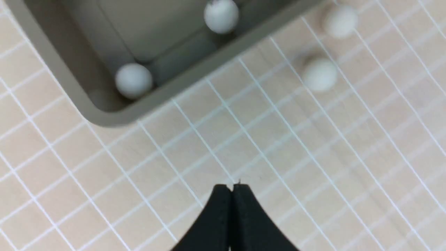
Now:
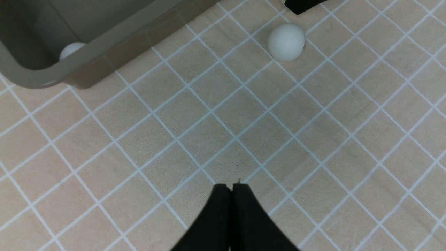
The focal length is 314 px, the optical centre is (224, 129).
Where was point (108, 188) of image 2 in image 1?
[154, 189]
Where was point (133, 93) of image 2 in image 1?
[177, 108]
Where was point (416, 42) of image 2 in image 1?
[434, 77]
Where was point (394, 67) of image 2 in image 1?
[409, 100]
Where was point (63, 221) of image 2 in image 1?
[119, 213]
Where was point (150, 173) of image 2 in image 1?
[188, 179]
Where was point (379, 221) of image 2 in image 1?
[365, 232]
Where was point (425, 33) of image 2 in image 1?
[444, 69]
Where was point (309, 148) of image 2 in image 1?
[322, 169]
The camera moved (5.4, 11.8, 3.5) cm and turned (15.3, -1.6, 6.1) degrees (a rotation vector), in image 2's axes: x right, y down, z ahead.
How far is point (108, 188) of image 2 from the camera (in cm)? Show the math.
Same point in image 1: (154, 189)
Lens distortion: small
Corrected for the turn = (154, 189) rotated by (-15.3, 1.6, -6.1) degrees = (169, 290)
Disparity in y = 290 − 188 = 102 px
Pixels from centre = 290 − 129 = 161 px
Depth = (focal length × move down − pixels from centre × move ahead) / disparity = (314 × 11.8 − 161 × 3.5) / 102 = (3705.2 − 563.5) / 102 = 3141.7 / 102 = 30.8 cm
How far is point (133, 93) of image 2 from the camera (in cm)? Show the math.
Same point in image 1: (177, 108)
Lens distortion: small
Corrected for the turn = (177, 108) rotated by (-15.3, 1.6, -6.1) degrees = (188, 197)
Disparity in y = 197 − 93 = 104 px
Pixels from centre = 197 − 129 = 68 px
Depth = (focal length × move down − pixels from centre × move ahead) / disparity = (314 × 11.8 − 68 × 3.5) / 104 = (3705.2 − 238) / 104 = 3467.2 / 104 = 33.3 cm
